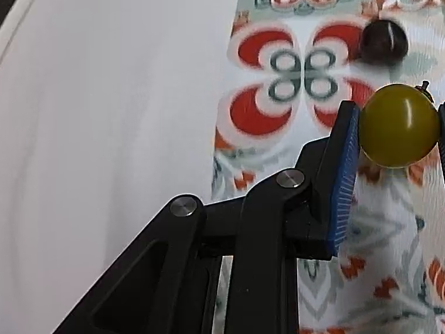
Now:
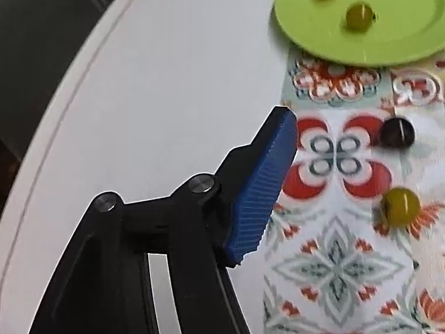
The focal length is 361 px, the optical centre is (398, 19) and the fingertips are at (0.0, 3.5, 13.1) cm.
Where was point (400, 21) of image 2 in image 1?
out of view
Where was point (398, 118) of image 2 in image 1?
[386, 20]
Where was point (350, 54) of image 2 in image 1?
out of view
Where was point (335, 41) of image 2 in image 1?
out of view
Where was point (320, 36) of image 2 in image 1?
out of view
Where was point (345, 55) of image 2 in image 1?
out of view
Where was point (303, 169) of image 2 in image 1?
[260, 95]
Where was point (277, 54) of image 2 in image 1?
out of view
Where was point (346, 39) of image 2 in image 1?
out of view
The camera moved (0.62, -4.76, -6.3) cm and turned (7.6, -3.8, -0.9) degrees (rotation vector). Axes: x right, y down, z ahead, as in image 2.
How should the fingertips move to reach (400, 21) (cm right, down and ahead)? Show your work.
In image 1: out of view, so can't triangulate
Estimated depth ≈ 38.3 cm
Right of the camera = (x - centre x) * depth / focal length = (400 - 398) * 38.3 / 361 = 0.2 cm
Down from the camera = (y - centre y) * depth / focal length = (21 - 19) * 38.3 / 361 = 0.2 cm
Offset = (right, down, depth) - fingertips = (0.2, 0.2, 38.3) - (0.0, 3.5, 13.1) = (0.2, -3.3, 25.2) cm
Between the fingers? no
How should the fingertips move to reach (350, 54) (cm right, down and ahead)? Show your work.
In image 1: out of view, so can't triangulate
Estimated depth ≈ 32.3 cm
Right of the camera = (x - centre x) * depth / focal length = (350 - 398) * 32.3 / 361 = -4.3 cm
Down from the camera = (y - centre y) * depth / focal length = (54 - 19) * 32.3 / 361 = 3.1 cm
Offset = (right, down, depth) - fingertips = (-4.3, 3.1, 32.3) - (0.0, 3.5, 13.1) = (-4.3, -0.4, 19.2) cm
Between the fingers? no
